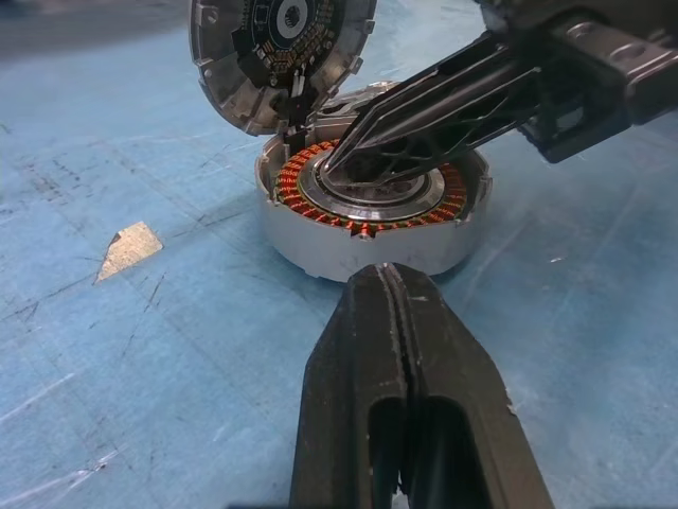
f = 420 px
- Are the camera and pixel [625, 187] separated by more than 10 cm? Yes or no?
- yes
- Pixel [47, 127] closer than pixel [264, 108]? Yes or no?
- no
- What is the depth value of the motor housing @ [370, 211]? I need it in cm. Answer in a sentence.
- In camera coordinates, the motor housing @ [370, 211] has a depth of 15.5 cm.
